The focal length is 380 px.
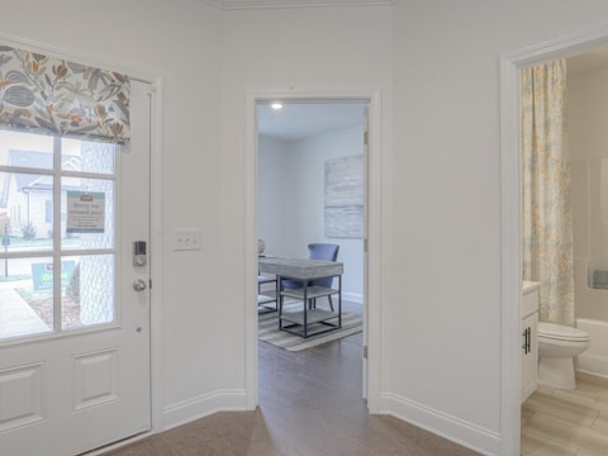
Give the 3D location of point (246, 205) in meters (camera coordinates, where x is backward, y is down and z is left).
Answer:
(-2.49, -0.14, 0.37)

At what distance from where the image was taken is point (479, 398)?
6.61ft

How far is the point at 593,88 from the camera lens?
3.52 meters

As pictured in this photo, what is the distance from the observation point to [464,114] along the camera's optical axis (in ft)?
6.87

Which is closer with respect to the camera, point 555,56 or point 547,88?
point 555,56

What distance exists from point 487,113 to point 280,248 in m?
5.30

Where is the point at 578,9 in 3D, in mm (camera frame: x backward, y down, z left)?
(-1692, -993, -1249)

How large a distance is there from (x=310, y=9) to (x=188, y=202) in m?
1.47

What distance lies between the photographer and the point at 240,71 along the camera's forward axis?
8.21 feet

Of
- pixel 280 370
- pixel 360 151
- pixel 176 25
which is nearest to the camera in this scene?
pixel 176 25

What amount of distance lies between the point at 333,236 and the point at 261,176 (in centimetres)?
169

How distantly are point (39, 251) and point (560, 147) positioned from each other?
375 centimetres

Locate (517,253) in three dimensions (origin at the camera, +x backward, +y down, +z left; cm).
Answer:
(-191, 13, -110)

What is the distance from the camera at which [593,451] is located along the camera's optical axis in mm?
1969

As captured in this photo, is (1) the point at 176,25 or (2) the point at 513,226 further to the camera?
(1) the point at 176,25

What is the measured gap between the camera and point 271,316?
5055 millimetres

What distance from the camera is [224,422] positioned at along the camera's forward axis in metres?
2.34

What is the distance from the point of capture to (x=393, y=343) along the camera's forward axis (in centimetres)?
243

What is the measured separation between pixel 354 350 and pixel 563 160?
251 cm

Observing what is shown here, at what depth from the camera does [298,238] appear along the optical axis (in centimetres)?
693

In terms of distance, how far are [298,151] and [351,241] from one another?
2047mm

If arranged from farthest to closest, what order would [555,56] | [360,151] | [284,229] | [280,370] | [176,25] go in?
[284,229] → [360,151] → [280,370] → [176,25] → [555,56]

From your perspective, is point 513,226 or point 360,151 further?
point 360,151
